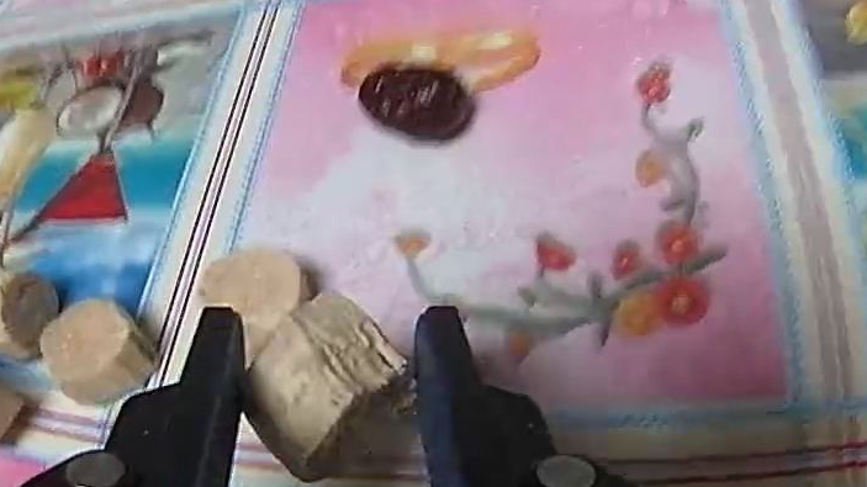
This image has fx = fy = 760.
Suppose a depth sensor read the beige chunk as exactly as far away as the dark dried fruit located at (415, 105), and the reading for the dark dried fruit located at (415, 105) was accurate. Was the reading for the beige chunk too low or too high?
too high
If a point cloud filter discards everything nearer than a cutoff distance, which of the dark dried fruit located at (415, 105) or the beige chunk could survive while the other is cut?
the dark dried fruit
